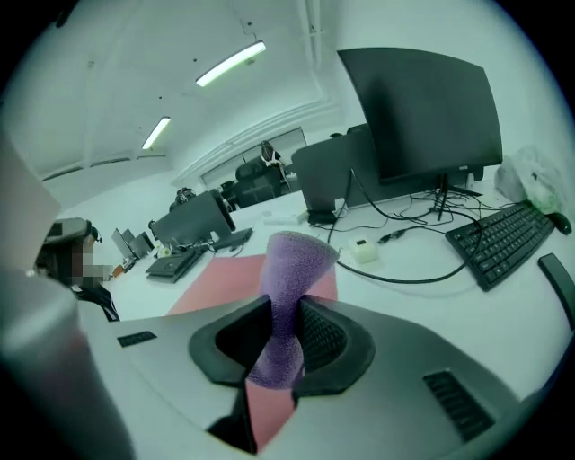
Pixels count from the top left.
Input: which of the purple cloth at (289, 296) and the spot at (174, 222) does the camera see from farther away
Output: The spot at (174, 222)
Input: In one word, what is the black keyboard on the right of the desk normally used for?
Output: Typing
Input: The spot at (293, 255) is how far from the camera?
Output: 10.0 cm
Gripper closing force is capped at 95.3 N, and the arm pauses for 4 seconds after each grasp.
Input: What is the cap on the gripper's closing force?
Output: The closing force is capped at 95.3 N.
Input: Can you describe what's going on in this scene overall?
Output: A gripper is holding a fuzzy purple cloth above a pinkish-red sheet on a white work surface. Around it are monitors, keyboards and loose black cables. Behind the desk is a bright, office-like room with more equipment and strip lights on the ceiling.
Input: Checking: how far is the spot at (360, 256) from my camera right now?
Output: 24.4 cm
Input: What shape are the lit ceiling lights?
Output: Long, thin strips
